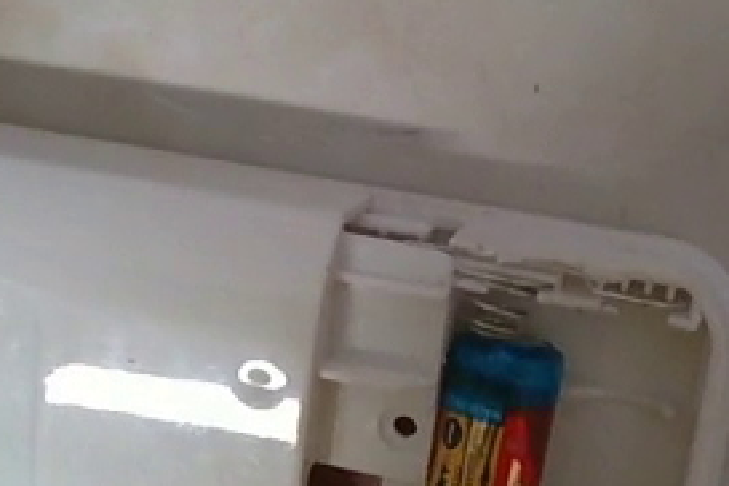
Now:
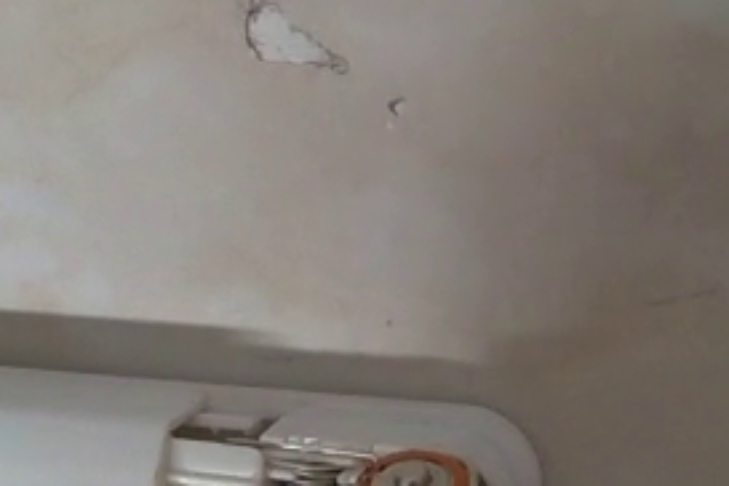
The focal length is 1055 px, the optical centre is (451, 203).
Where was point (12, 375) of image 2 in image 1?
[92, 146]
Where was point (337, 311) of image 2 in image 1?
[476, 75]
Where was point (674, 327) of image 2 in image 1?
out of view
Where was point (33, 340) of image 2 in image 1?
[114, 112]
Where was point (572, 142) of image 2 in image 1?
out of view
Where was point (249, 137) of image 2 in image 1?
out of view
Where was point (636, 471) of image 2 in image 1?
out of view
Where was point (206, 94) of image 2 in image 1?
out of view
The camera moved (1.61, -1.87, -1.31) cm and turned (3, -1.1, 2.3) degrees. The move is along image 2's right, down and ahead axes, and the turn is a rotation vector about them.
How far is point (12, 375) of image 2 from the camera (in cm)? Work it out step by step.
Same point in image 1: (92, 146)
Lens distortion: small
Corrected for the turn = (92, 146) rotated by (-3, 1.1, -2.3) degrees = (114, 215)
Disparity in y = 215 - 375 = -160 px
Pixels from centre = 215 - 203 = 12 px
Depth = (focal length * move down - pixels from centre * move ahead) / disparity = (1055 * (-1.87) - 12 * (-1.31)) / (-160) = (-1972.85 - (-15.72)) / (-160) = -1957.13 / (-160) = 12.2 cm
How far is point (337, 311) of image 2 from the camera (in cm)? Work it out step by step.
Same point in image 1: (476, 75)
Lens distortion: small
Corrected for the turn = (476, 75) rotated by (-3, 1.1, -2.3) degrees = (492, 129)
Disparity in y = 129 - 311 = -182 px
Pixels from centre = 129 - 203 = -74 px
Depth = (focal length * move down - pixels from centre * move ahead) / disparity = (1055 * (-1.87) - (-74) * (-1.31)) / (-182) = (-1972.85 - 96.94) / (-182) = -2069.79 / (-182) = 11.4 cm
